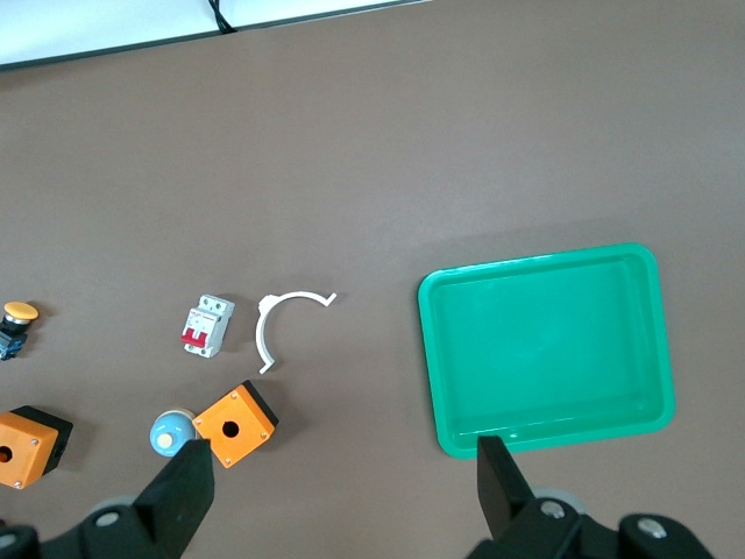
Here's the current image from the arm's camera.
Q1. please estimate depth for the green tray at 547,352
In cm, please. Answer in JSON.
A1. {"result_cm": 64.1}

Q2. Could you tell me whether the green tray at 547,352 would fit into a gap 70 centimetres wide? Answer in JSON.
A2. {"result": true}

